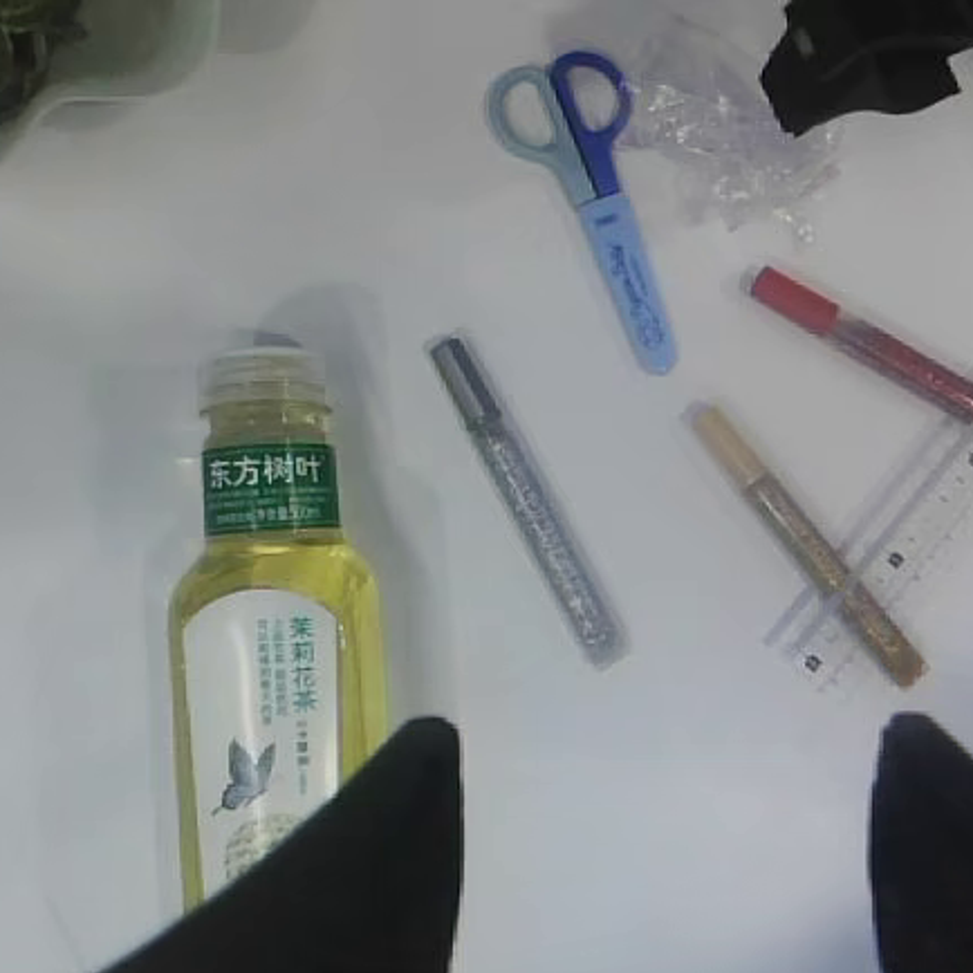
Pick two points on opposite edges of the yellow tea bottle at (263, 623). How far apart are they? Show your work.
Actual span ≈ 6.4 cm
Edge pixels: (169, 628), (382, 618)
Span in pixels = sqrt((382 - 169)^2 + (628 - 618)^2) = 213 px
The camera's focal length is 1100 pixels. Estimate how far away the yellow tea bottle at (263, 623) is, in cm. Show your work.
Distance from the camera = focal length * actual span / span in pixels = 1100 * 6.4 / 213 = 33.1 cm
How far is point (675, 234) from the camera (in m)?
0.418
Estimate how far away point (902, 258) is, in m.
0.431
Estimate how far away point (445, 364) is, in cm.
39.3
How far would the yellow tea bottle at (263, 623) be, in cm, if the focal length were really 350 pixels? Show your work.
Distance from the camera = focal length * actual span / span in pixels = 350 * 6.4 / 213 = 10.5 cm
